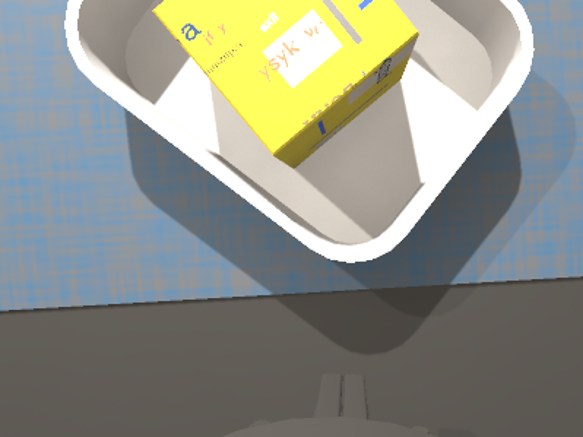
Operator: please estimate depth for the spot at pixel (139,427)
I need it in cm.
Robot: Maybe 23.2 cm.
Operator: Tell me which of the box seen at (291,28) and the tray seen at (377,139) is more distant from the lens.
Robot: It would be the tray.
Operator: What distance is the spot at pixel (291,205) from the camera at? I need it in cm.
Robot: It's 21.3 cm away.
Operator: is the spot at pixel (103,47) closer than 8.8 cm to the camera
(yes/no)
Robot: no
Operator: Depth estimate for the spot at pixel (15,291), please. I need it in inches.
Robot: 9.3 in from the camera.
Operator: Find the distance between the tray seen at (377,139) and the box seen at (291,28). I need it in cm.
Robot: That's roughly 7.2 cm.
